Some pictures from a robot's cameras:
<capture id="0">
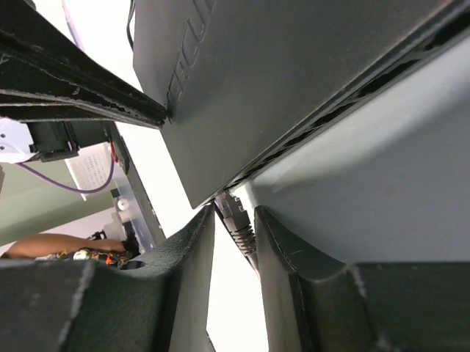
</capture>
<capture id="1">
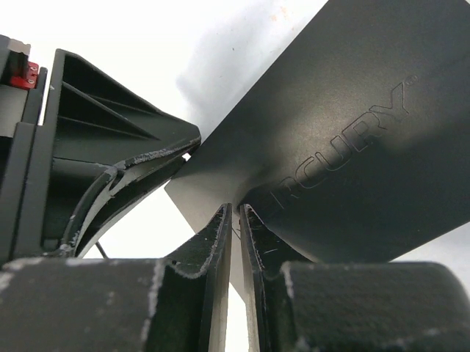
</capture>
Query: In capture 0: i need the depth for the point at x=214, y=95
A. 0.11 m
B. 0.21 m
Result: A. 0.11 m
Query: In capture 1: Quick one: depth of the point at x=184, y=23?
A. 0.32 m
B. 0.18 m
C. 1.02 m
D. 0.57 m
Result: B. 0.18 m
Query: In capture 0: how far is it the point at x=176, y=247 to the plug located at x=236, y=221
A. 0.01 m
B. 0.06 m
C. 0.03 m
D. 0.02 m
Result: B. 0.06 m
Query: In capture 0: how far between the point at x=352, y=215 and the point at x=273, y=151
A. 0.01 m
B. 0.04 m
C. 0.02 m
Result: B. 0.04 m
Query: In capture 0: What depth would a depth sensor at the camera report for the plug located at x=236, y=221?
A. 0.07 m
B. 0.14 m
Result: B. 0.14 m
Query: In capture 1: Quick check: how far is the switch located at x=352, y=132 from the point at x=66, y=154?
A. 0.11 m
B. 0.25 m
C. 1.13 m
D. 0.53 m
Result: A. 0.11 m
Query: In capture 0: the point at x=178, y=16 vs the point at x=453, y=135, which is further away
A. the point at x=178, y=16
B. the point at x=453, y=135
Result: A. the point at x=178, y=16
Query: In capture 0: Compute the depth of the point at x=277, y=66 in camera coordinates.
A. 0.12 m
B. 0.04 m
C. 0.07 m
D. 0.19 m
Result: C. 0.07 m
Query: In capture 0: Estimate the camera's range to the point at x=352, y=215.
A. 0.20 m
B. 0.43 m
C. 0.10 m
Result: C. 0.10 m
